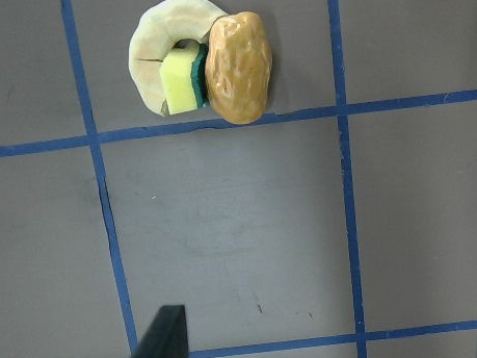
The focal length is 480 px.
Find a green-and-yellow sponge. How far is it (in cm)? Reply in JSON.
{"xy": [182, 67], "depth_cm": 39.4}
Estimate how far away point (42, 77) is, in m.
0.438
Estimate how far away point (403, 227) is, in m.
0.472
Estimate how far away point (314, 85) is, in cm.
44.5
